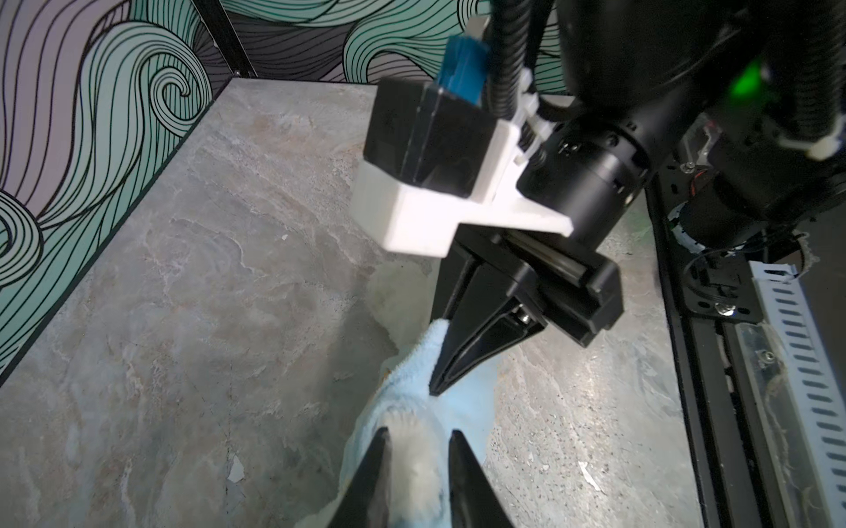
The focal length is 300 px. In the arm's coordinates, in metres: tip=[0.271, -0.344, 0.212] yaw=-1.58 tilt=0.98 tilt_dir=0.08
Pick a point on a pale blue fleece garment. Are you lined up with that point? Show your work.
Pale blue fleece garment: at (462, 408)
Spot straight below the gripper: (422, 444)
Error right in the picture ≈ 0.019 m
Error up in the picture ≈ 0.018 m
Picture right, in the arm's axes = (cos(yaw), sin(yaw)) = (cos(-1.58), sin(-1.58)) = (-0.009, -1.000)
Picture up, in the arm's axes = (-sin(yaw), cos(yaw)) = (1.000, -0.009)
Move = error right × picture right + error up × picture up = 0.019 × (-0.009, -1.000) + 0.018 × (1.000, -0.009) = (0.018, -0.019) m
Target = tip + move = (0.271, -0.344) + (0.018, -0.019) = (0.289, -0.363) m
Distance to move = √(0.018² + (-0.019)²) = 0.026 m
Lined up (within 0.02 m)? 0.026 ≥ 0.02, so no
